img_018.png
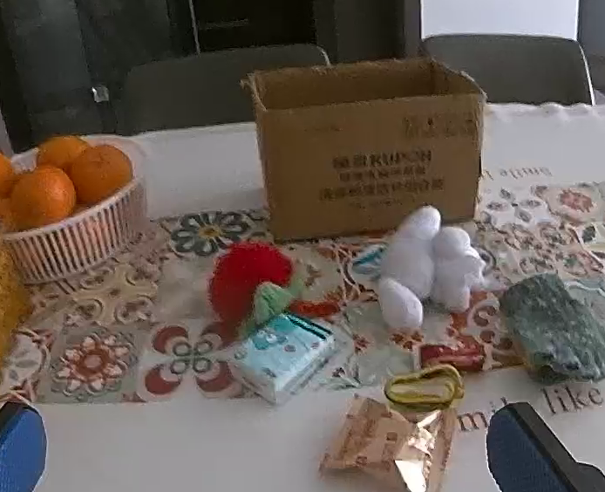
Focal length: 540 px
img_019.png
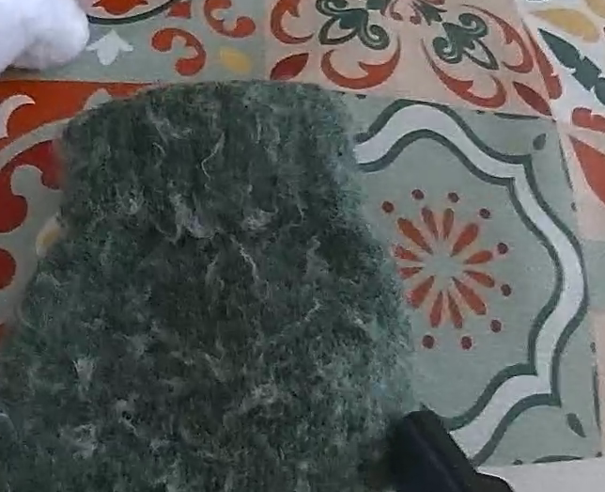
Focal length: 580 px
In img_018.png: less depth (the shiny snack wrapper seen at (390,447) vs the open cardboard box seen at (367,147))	shiny snack wrapper
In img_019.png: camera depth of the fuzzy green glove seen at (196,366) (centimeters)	10
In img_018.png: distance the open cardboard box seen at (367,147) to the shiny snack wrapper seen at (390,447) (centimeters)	30
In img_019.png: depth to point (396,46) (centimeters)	17
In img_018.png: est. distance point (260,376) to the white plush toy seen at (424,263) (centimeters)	18
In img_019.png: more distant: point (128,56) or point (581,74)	point (581,74)
